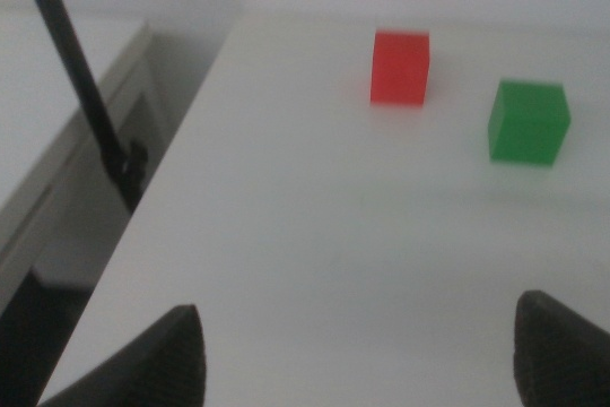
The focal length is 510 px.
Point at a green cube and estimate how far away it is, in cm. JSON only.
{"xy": [530, 120], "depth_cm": 39.2}
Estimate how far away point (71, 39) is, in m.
0.405
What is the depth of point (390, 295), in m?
0.338
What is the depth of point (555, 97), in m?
0.402
